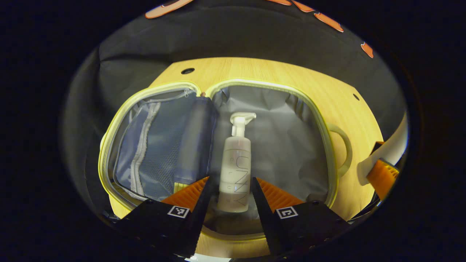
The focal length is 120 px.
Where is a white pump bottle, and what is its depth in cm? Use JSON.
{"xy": [235, 173], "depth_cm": 14.1}
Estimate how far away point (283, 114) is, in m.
0.254
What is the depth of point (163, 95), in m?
0.240
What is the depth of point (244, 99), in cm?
26.3
